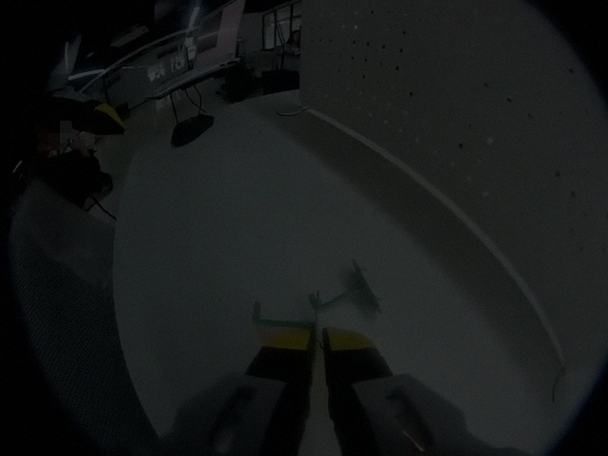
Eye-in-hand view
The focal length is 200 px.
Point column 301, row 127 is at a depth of 12 inches.
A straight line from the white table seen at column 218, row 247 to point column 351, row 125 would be 10 inches long.
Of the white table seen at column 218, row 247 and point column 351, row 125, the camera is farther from point column 351, row 125.
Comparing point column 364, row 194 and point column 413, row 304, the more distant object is point column 364, row 194.
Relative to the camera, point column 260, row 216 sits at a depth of 7 inches.
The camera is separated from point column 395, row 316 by 5 inches.
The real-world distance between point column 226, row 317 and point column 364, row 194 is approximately 7 inches.
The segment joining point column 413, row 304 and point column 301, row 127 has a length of 12 inches.
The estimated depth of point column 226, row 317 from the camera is 5 inches.
